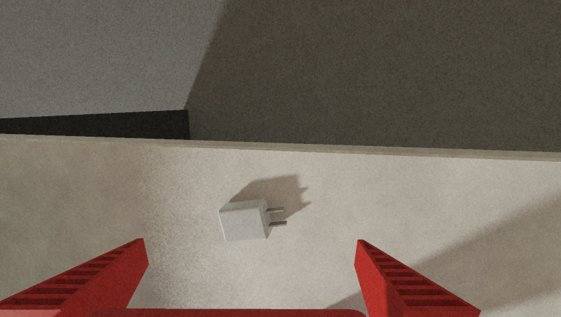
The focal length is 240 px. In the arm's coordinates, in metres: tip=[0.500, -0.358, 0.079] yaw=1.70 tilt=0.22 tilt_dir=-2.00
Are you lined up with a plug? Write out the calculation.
Plug: at (247, 220)
Spot straight below the gripper: (284, 186)
Gap right in the picture ≈ -0.026 m
Gap up in the picture ≈ -0.025 m
Picture right, in the arm's axes = (cos(yaw), sin(yaw)) = (cos(1.70), sin(1.70)) = (-0.129, 0.992)
Picture up, in the arm's axes = (-sin(yaw), cos(yaw)) = (-0.992, -0.129)
Move = gap right × picture right + gap up × picture up = -0.026 × (-0.129, 0.992) + (-0.025) × (-0.992, -0.129) = (0.028, -0.023) m
New position = tip + move = (0.500, -0.358) + (0.028, -0.023) = (0.528, -0.381) m
Length of the move = √(0.028² + (-0.023)²) = 0.036 m
Lined up (within 0.02 m)? 0.036 ≥ 0.02, so no
